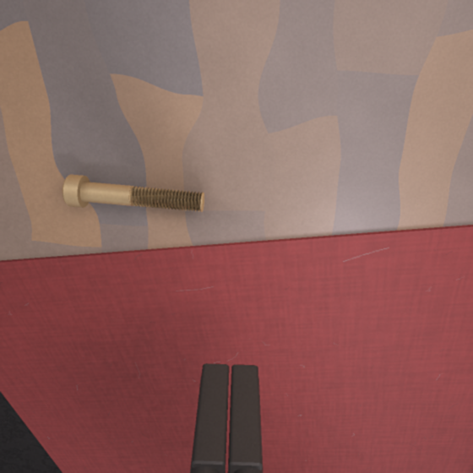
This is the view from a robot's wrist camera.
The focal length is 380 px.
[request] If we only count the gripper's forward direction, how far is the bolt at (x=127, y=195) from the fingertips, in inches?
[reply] approximately 1.8 inches
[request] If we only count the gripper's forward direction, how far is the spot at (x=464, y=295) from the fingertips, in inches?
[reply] approximately 1.9 inches
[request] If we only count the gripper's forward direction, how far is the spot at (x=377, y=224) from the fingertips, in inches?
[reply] approximately 2.0 inches
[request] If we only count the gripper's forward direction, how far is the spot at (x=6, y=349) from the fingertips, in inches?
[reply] approximately 2.3 inches
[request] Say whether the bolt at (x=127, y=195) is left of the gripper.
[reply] yes
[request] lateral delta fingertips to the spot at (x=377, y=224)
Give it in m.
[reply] 0.059 metres right
